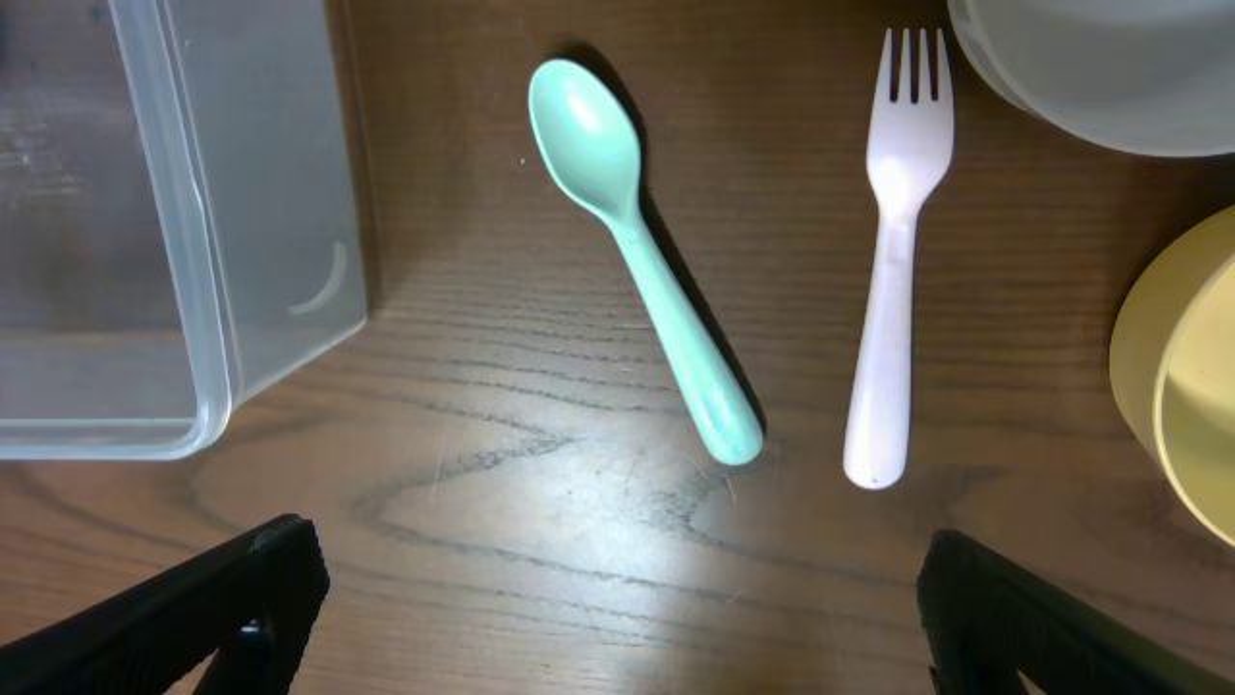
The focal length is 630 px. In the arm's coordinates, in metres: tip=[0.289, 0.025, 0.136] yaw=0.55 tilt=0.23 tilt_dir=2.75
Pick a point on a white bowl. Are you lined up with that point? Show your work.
White bowl: pixel (1116, 66)
Spot straight below the gripper: (665, 348)
Offset right in the image ~ 0.136 m
Offset up in the image ~ 0.094 m
Image right, in the arm's axes = (cos(yaw), sin(yaw)) = (cos(0.55), sin(0.55)) = (0.853, 0.523)
Image up, in the arm's axes = (-sin(yaw), cos(yaw)) = (-0.523, 0.853)
Move = offset right * image right + offset up * image up = 0.136 * (0.853, 0.523) + 0.094 * (-0.523, 0.853) = (0.067, 0.151) m
Target = tip + move = (0.289, 0.025) + (0.067, 0.151) = (0.356, 0.176) m
Distance to move = sqrt(0.067**2 + 0.151**2) = 0.165 m
Lined up (within 0.02 m)? 0.165 >= 0.02, so no
